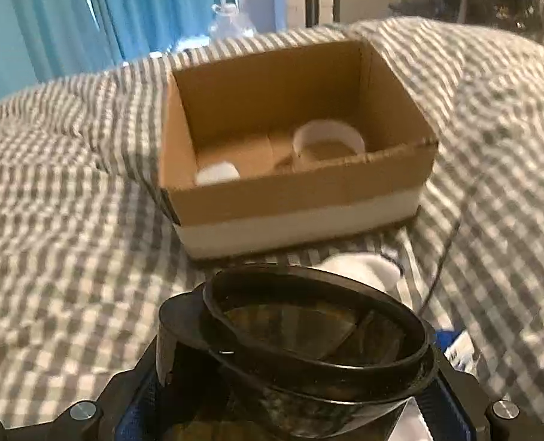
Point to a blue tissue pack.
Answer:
(463,352)

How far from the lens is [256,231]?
29.8 centimetres

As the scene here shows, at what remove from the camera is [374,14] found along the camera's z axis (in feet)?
6.100

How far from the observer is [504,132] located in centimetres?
31.7

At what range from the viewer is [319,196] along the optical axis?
0.277 meters

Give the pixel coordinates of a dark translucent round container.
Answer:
[301,358]

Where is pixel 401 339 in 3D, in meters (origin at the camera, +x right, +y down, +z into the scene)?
(0.035, 0.032, 0.092)

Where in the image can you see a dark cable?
[445, 251]

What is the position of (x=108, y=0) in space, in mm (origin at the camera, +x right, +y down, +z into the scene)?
(-1044, -1391, 1855)

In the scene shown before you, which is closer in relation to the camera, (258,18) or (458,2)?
(458,2)

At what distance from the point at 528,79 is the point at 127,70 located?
633 mm

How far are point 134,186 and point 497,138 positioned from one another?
38.3 cm

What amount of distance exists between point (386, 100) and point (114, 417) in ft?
1.181

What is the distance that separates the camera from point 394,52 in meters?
0.490

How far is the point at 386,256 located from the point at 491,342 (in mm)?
126

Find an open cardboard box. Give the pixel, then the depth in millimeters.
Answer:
(301, 197), 275 millimeters

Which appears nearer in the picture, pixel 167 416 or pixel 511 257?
pixel 167 416

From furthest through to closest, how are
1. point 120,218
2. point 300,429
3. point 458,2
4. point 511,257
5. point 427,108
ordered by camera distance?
1. point 458,2
2. point 427,108
3. point 120,218
4. point 511,257
5. point 300,429

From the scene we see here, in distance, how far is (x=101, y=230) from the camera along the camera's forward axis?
304 mm

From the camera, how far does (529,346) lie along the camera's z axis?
179 mm

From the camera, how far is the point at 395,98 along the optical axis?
0.329 m
